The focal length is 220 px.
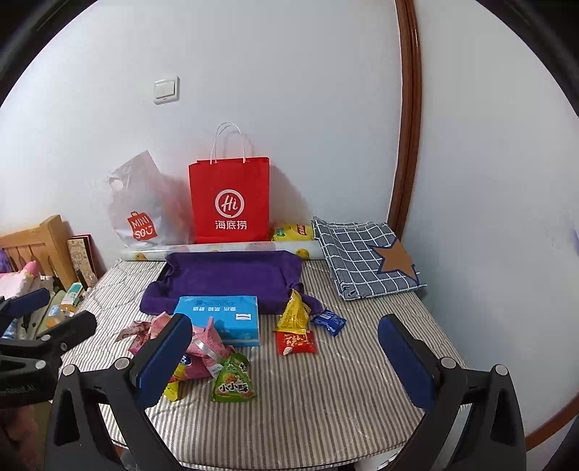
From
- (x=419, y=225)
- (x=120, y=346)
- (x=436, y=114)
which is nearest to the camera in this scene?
(x=120, y=346)

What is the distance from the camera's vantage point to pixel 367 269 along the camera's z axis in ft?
1.877

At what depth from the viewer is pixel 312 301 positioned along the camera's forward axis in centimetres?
47.4

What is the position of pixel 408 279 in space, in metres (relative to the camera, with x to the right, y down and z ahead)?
(0.331, 0.073, 0.537)

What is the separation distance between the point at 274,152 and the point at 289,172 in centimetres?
8.3

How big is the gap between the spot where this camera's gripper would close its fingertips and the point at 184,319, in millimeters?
59

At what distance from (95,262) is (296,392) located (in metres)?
1.042

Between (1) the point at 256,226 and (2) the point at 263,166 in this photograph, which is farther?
(1) the point at 256,226

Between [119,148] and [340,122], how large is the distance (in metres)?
0.762

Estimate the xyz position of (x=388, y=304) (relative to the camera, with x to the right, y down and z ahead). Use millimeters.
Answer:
(247, 127, 491)

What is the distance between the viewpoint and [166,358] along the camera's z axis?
0.078 metres

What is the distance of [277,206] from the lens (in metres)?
0.747

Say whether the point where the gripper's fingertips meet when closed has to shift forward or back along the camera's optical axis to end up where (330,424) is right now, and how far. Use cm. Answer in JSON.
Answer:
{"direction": "forward", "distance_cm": 12.2}

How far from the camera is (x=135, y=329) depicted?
0.325 meters

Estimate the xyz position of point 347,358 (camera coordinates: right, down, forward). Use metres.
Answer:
(0.110, 0.192, 0.360)

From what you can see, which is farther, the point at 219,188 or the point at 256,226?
the point at 256,226

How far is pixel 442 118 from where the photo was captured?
1.469 feet

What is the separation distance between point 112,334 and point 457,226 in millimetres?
883

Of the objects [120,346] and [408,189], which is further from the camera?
[408,189]

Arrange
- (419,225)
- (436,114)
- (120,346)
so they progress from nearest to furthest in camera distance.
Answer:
(120,346), (436,114), (419,225)

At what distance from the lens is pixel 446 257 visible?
1.709 ft

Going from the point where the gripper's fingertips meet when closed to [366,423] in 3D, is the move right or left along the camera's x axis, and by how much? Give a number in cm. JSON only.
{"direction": "right", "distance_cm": 12.0}

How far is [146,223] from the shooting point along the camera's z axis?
0.576 meters

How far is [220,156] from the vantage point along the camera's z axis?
63.9 cm

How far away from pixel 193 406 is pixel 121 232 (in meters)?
0.590

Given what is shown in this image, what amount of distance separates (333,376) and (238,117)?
0.704 meters

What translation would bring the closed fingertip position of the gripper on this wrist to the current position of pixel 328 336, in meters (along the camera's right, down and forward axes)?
(0.081, 0.127, 0.283)
